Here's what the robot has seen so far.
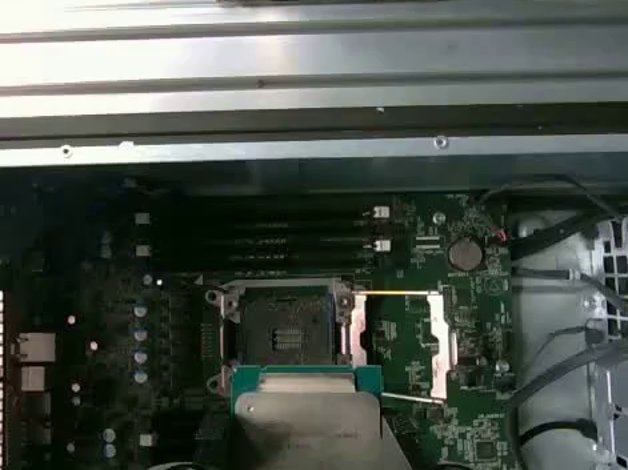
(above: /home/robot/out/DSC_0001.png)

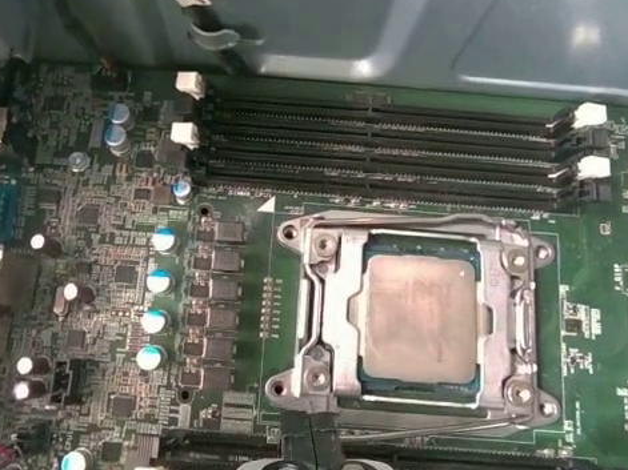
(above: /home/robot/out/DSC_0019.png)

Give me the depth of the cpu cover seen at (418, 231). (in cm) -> about 20 centimetres
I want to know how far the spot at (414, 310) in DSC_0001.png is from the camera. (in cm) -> about 34 centimetres
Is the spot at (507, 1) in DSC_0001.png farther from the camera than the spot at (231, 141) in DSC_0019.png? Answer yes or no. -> yes
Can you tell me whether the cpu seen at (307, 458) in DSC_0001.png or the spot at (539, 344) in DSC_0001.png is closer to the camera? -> the cpu seen at (307, 458) in DSC_0001.png
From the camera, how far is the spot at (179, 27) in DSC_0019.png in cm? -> about 18 centimetres
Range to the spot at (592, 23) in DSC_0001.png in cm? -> about 38 centimetres
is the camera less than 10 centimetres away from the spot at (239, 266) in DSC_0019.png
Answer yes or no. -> no
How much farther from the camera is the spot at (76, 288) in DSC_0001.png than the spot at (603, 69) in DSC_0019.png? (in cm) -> 13 centimetres
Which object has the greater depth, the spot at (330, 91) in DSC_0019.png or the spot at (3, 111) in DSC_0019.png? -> the spot at (330, 91) in DSC_0019.png
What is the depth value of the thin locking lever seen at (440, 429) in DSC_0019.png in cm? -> about 18 centimetres
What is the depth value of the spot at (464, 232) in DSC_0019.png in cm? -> about 20 centimetres
